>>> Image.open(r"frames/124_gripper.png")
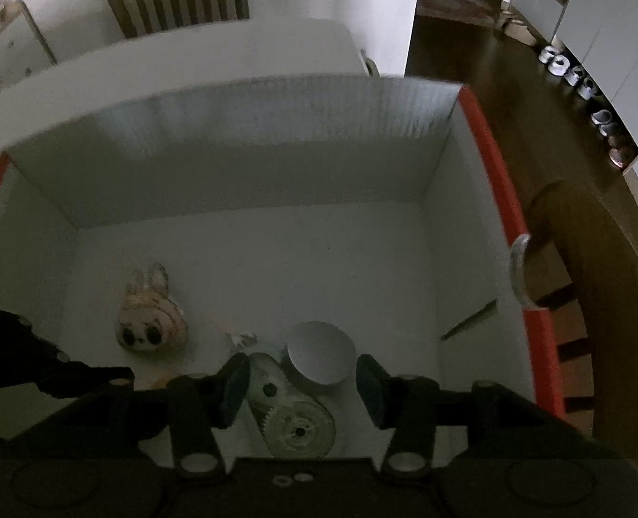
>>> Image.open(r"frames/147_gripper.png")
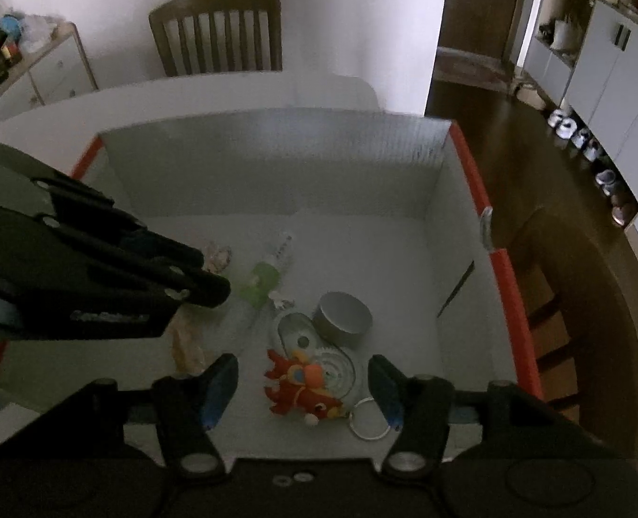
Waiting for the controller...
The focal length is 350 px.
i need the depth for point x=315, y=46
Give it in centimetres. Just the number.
92.7
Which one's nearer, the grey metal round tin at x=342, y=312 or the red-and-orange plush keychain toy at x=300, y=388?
red-and-orange plush keychain toy
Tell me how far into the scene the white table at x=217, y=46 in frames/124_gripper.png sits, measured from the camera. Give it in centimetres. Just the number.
32.9
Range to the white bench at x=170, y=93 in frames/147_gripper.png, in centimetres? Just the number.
43.9
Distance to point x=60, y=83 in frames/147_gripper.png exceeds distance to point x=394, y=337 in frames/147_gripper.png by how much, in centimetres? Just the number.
55.2
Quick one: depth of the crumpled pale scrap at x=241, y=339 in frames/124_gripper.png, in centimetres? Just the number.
19.3
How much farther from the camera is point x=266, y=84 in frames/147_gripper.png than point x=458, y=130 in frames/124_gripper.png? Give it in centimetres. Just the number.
26.7
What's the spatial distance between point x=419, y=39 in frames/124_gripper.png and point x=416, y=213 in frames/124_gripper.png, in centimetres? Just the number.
160.3
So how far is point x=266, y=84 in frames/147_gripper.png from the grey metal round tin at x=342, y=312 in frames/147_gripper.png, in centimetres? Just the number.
34.9
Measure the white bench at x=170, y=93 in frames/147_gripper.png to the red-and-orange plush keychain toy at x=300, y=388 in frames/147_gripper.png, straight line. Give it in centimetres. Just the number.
45.1
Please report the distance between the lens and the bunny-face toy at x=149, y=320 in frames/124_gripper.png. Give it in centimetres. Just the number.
17.6
